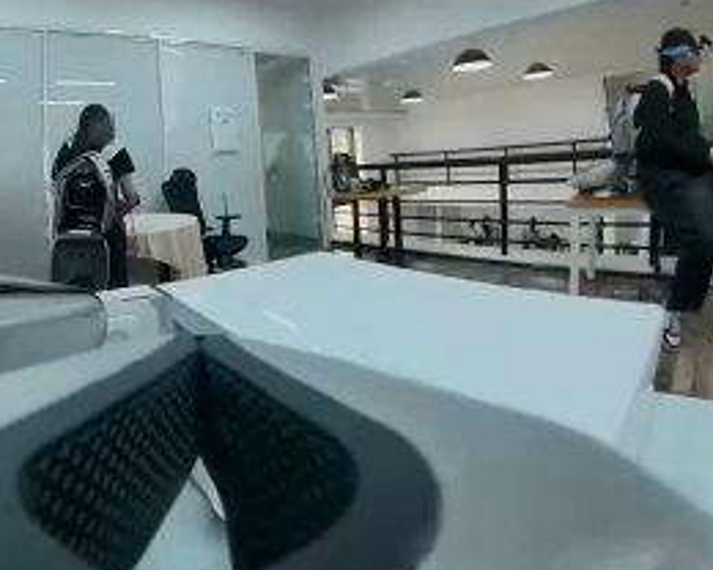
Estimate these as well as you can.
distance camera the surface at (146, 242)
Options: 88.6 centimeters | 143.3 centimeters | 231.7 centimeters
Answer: 231.7 centimeters
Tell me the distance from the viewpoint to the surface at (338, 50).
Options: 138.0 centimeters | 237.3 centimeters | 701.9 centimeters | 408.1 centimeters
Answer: 408.1 centimeters
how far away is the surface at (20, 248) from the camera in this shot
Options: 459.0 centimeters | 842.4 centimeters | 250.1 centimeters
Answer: 250.1 centimeters
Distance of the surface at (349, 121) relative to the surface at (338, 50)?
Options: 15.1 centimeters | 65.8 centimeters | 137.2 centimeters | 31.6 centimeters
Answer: 137.2 centimeters
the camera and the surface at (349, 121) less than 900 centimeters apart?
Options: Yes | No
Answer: Yes
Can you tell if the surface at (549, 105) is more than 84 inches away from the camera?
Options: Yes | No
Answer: Yes
